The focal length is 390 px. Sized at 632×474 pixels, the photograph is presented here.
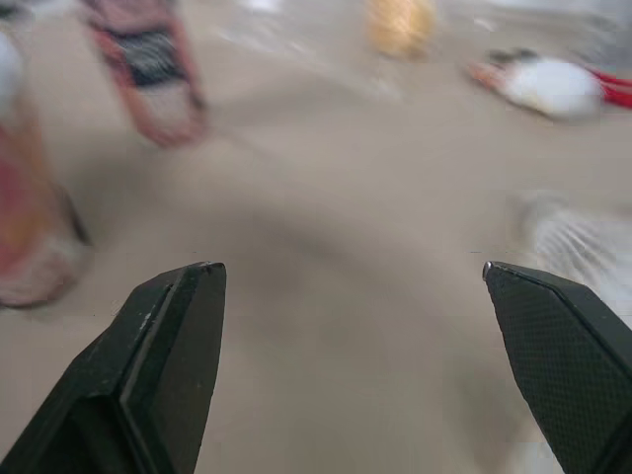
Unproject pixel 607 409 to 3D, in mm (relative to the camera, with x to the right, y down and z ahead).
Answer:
(46, 27, 60)

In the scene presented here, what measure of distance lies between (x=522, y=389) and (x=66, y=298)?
0.760ft

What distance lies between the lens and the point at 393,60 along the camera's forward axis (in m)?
0.399

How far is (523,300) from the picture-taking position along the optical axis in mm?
84

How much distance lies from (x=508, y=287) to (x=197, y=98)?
32.1cm

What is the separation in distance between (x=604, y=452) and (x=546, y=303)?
2.6 cm

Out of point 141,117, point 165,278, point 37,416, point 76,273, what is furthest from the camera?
point 141,117

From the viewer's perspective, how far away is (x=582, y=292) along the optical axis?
74 mm

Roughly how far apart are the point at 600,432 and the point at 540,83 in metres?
0.345

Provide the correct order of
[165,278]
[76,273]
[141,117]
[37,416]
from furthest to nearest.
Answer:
[141,117] > [76,273] > [165,278] > [37,416]

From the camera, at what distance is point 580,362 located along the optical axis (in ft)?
0.216

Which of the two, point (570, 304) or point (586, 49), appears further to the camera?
point (586, 49)

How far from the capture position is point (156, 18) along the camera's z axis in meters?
0.281

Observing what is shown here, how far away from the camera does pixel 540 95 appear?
324 mm

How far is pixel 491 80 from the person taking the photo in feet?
1.197

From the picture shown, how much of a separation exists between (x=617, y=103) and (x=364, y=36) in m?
0.247

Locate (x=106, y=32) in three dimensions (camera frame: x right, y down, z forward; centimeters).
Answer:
(-15.3, -14.9, 28.0)

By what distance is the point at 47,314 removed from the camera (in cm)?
21.3

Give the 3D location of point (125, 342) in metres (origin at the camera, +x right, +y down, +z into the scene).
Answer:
(-0.030, 0.017, 0.061)

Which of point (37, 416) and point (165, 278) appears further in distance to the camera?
point (165, 278)

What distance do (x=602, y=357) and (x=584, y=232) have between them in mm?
166

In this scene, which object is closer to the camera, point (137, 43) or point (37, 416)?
point (37, 416)

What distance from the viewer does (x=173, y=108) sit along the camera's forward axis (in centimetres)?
32.4
